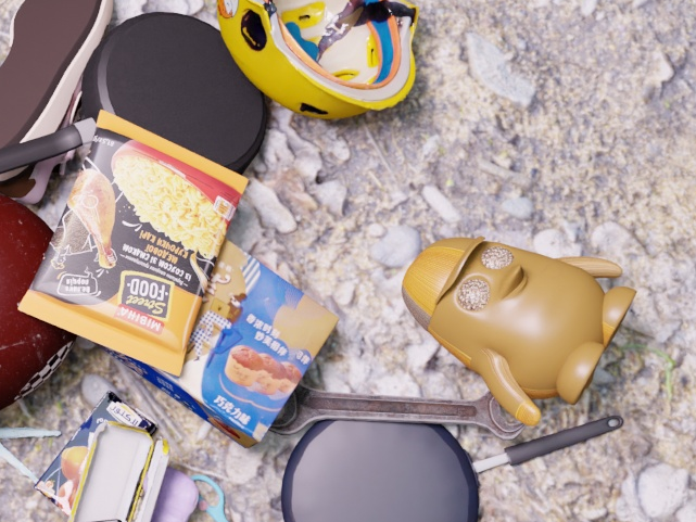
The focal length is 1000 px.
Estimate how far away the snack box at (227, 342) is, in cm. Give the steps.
Endpoints: (111, 350), (250, 445)
Physical size ≈ 16.9 cm
Size in pixels = √((250 - 111)² + (445 - 350)²) = 168 px
Distance = focal length · physical size / size in pixels = 1000 · 16.9 / 168 = 100.6 cm
